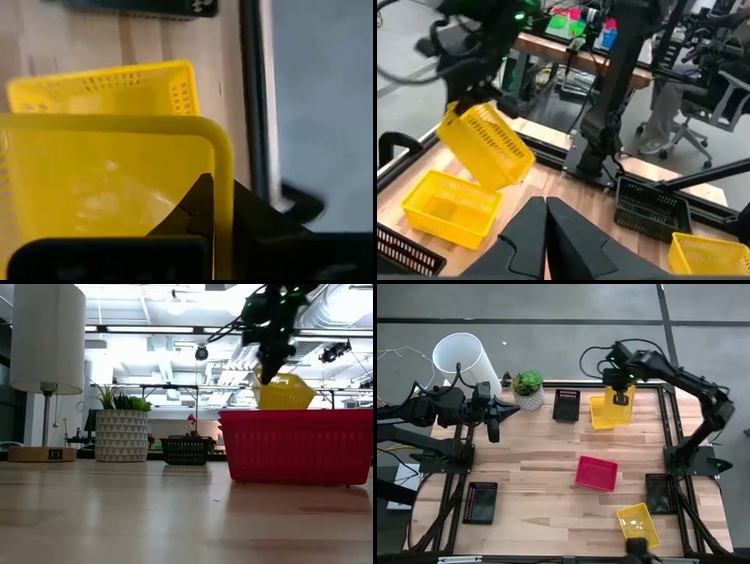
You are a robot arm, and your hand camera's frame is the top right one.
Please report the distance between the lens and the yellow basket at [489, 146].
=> Approximately 19.3 inches.
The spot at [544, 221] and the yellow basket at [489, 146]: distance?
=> Approximately 16.6 inches.
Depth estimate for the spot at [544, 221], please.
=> Approximately 3.3 inches.
